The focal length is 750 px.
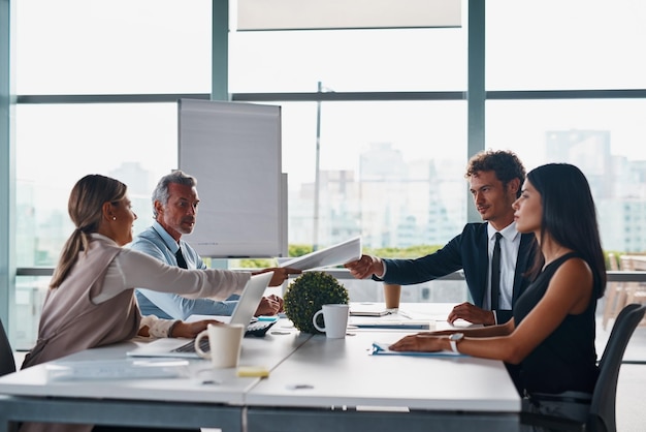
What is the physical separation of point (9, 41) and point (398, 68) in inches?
128

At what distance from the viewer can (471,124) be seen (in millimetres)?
5793

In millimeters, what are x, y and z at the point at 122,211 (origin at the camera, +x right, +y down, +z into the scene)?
(-698, -16, 2600)

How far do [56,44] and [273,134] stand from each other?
2.33 metres

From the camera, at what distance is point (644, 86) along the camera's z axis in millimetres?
5902

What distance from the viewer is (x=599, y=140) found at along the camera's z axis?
5.99 meters

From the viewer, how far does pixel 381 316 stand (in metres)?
3.28

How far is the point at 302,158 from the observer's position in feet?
20.2

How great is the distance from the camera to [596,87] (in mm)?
5914

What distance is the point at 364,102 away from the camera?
6051 millimetres

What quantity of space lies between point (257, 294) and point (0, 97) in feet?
15.1

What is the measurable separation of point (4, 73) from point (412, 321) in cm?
465

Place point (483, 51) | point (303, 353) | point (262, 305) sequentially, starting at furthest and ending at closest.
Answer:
point (483, 51) > point (262, 305) > point (303, 353)

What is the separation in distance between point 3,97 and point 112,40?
1011mm

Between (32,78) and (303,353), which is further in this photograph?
(32,78)

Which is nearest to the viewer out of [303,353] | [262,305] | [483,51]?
[303,353]

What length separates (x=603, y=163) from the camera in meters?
6.00

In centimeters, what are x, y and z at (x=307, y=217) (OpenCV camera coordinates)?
(-13, 1, 618)

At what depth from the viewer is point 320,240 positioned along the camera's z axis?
243 inches

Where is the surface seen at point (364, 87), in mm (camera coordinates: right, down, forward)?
(336, -1032, 6000)

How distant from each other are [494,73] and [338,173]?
4.81 ft

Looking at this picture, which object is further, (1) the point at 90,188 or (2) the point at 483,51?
(2) the point at 483,51

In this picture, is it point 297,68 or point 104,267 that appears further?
point 297,68
